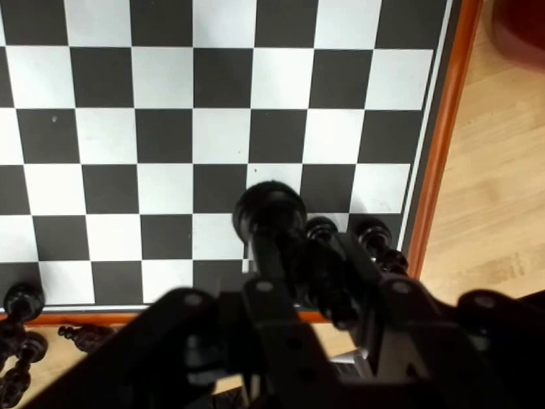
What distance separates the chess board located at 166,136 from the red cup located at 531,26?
23.7 cm

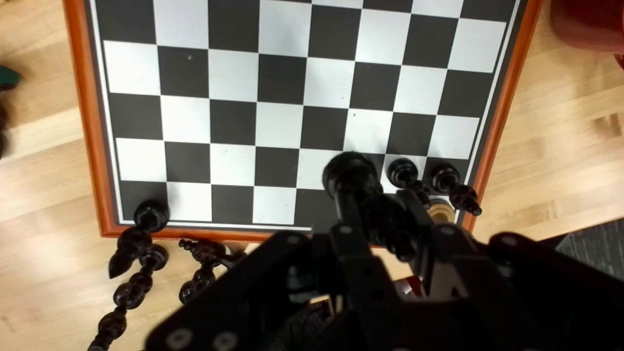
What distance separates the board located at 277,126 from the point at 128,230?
15.1 cm

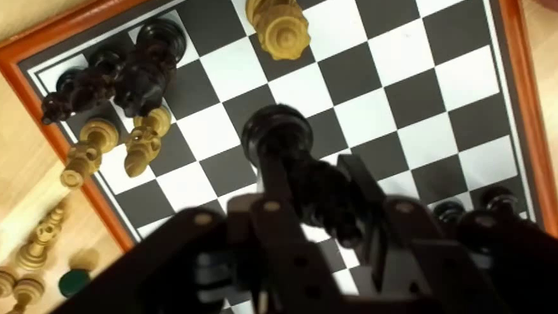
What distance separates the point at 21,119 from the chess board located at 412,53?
32.1 cm

